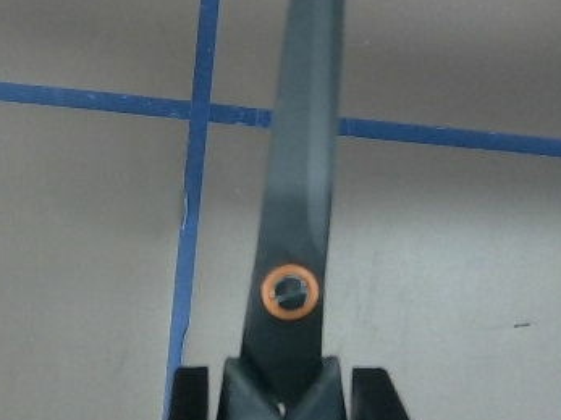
What distance is pixel (490,178) from the camera at?

41.7 cm.

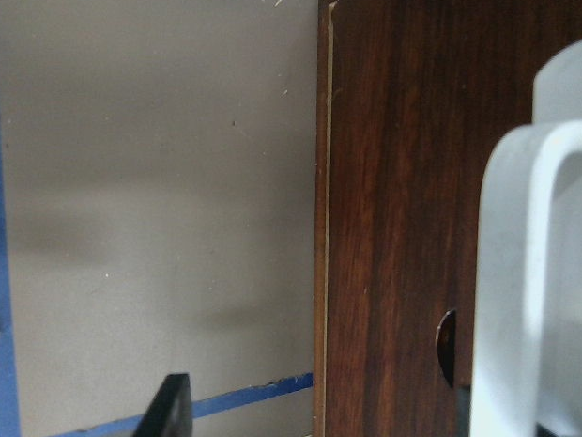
What distance is the handle at pixel (531,275) from the camera at?

9.6 cm.

